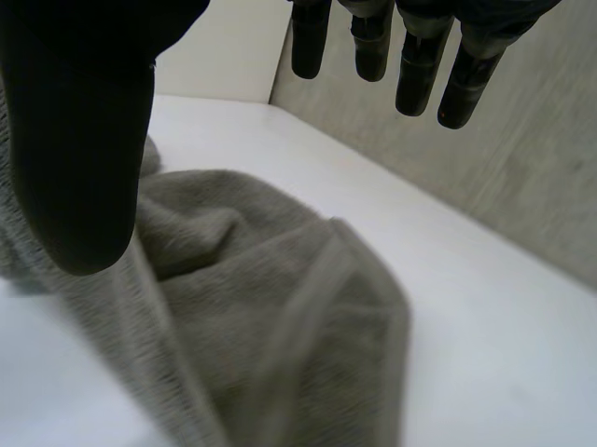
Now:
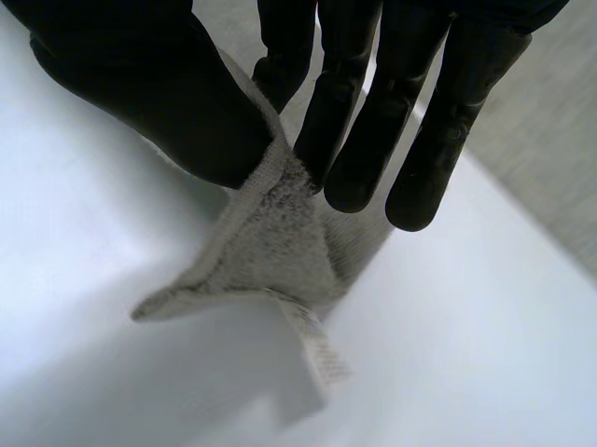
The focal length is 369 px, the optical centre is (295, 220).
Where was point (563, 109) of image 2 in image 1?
out of view
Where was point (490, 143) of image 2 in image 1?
out of view
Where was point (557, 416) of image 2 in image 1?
out of view
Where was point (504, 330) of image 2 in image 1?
out of view
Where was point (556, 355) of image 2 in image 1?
out of view
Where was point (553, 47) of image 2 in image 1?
out of view
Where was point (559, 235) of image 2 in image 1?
out of view
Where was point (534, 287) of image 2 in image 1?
out of view
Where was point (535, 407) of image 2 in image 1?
out of view
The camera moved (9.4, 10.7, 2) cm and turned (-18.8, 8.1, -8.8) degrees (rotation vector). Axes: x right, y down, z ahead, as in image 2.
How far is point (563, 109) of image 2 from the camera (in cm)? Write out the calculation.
Match in image 1: out of view, so can't triangulate
Depth by eye ≈ 49.0 cm
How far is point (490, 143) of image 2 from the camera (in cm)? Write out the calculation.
Match in image 1: out of view, so can't triangulate
Depth by eye ≈ 55.8 cm
